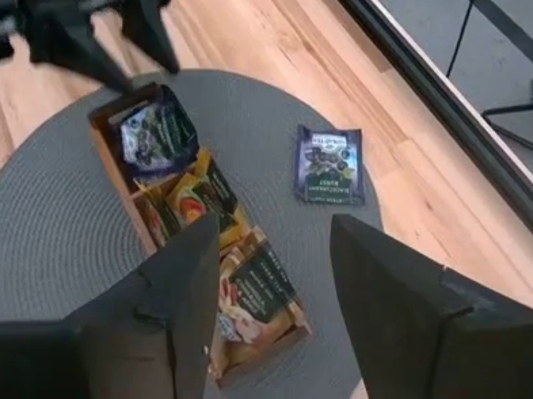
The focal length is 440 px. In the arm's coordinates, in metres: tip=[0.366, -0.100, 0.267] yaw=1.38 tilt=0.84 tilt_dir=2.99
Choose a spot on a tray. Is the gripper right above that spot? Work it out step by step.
Tray: pixel (261, 352)
Spot straight below the gripper: (267, 331)
Offset right in the image ~ -0.005 m
Offset up in the image ~ -0.013 m
Image right, in the arm's axes = (cos(yaw), sin(yaw)) = (cos(1.38), sin(1.38)) = (0.190, 0.982)
Image up, in the arm's axes = (-sin(yaw), cos(yaw)) = (-0.982, 0.190)
Move = offset right * image right + offset up * image up = -0.005 * (0.190, 0.982) + (-0.013) * (-0.982, 0.190) = (0.012, -0.007) m
Target = tip + move = (0.366, -0.100) + (0.012, -0.007) = (0.378, -0.107) m
Distance to move = sqrt(0.012**2 + (-0.007)**2) = 0.014 m
Lined up (within 0.02 m)? 0.014 < 0.02, so yes
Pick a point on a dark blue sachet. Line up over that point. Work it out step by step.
Dark blue sachet: pixel (152, 133)
Spot straight below the gripper: (267, 331)
Offset right in the image ~ -0.092 m
Offset up in the image ~ 0.155 m
Image right, in the arm's axes = (cos(yaw), sin(yaw)) = (cos(1.38), sin(1.38)) = (0.190, 0.982)
Image up, in the arm's axes = (-sin(yaw), cos(yaw)) = (-0.982, 0.190)
Move = offset right * image right + offset up * image up = -0.092 * (0.190, 0.982) + 0.155 * (-0.982, 0.190) = (-0.170, -0.061) m
Target = tip + move = (0.366, -0.100) + (-0.170, -0.061) = (0.196, -0.161) m
Distance to move = sqrt((-0.170)**2 + (-0.061)**2) = 0.181 m
Already lined up (within 0.02 m)? 0.181 >= 0.02, so no
